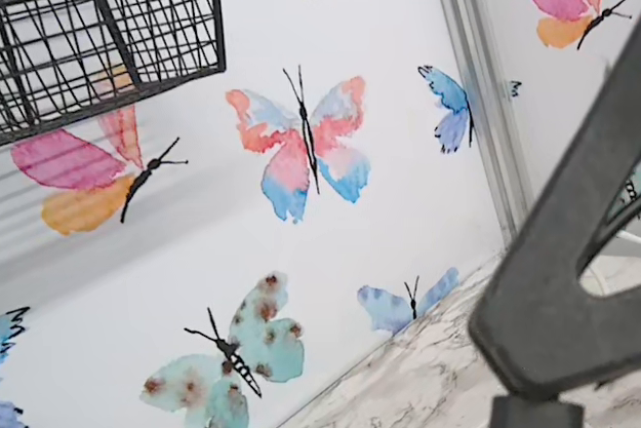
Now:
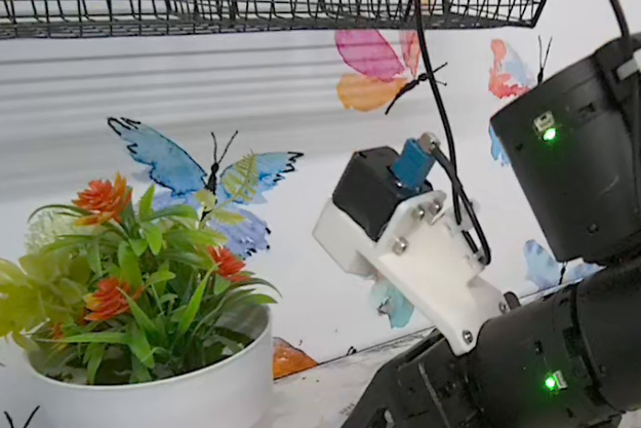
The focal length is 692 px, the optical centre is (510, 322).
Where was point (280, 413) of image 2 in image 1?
out of view
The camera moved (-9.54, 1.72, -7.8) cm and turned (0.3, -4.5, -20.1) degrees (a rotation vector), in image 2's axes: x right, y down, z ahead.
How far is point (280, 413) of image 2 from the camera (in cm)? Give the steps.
Match in image 1: out of view, so can't triangulate
Depth by eye: about 53.1 cm
